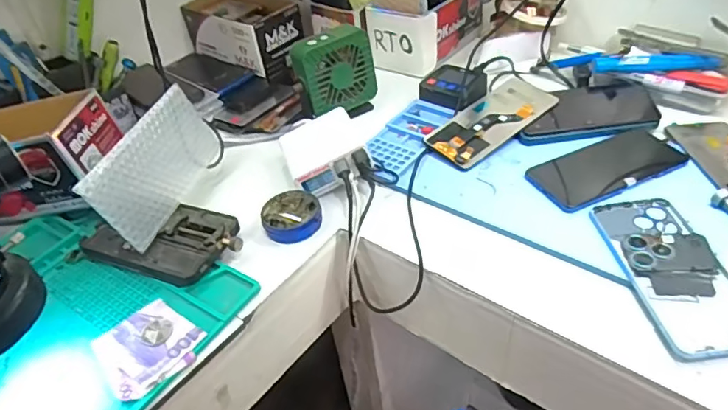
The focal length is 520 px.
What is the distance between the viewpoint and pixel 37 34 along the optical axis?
0.682m

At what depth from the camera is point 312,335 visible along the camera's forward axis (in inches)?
22.20

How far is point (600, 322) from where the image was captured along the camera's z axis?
1.398ft

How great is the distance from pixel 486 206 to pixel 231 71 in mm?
474

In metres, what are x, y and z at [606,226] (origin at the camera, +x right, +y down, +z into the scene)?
(0.228, 0.020, 0.488)

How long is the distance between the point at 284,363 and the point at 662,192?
417 mm

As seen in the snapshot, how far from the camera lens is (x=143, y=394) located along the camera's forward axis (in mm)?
405

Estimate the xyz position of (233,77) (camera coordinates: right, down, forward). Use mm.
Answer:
(-200, -196, 798)

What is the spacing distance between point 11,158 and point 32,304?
0.111m

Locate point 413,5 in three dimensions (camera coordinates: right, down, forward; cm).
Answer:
(6.8, -27.4, 71.3)

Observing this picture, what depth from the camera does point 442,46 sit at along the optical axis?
2.568ft

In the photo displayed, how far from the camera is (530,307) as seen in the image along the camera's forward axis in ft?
1.459

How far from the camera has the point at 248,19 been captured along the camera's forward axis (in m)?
0.833

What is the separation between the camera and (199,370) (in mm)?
434

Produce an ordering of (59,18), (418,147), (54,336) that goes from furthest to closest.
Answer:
(59,18), (418,147), (54,336)

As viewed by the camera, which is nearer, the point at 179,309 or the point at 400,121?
the point at 179,309

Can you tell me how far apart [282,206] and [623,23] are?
0.547 m

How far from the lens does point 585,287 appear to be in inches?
17.75

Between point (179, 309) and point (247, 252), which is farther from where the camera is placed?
point (247, 252)

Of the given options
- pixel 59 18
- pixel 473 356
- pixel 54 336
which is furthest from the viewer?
pixel 59 18

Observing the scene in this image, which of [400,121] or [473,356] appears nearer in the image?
[473,356]

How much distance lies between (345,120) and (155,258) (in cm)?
27.0

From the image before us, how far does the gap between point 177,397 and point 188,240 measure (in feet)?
0.542
